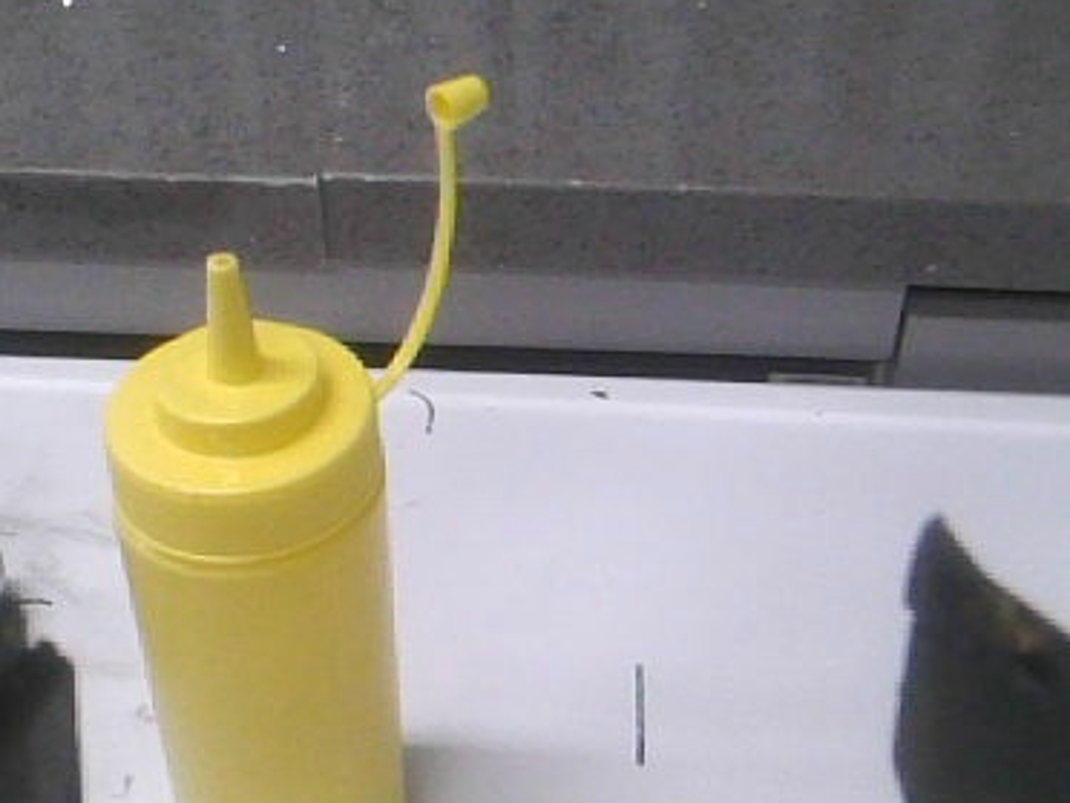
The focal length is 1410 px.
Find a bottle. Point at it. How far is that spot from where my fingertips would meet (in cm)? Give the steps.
Where the fingertips would meet: at (484, 689), depth ≈ 11.7 cm
Bottle: at (243, 427), depth ≈ 29.5 cm
Ahead = object depth - fingertip depth = 29.5 - 11.7 = 17.8 cm
Right of the fingertips ≈ -4.6 cm
Down from the fingertips ≈ -0.6 cm
Total distance = √(ahead² + right² + down²) = √(17.8² + (-4.6)² + (-0.6)²) = 18.4 cm
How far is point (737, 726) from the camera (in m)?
0.437
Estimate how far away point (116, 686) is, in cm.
45.5
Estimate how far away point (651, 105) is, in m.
0.569
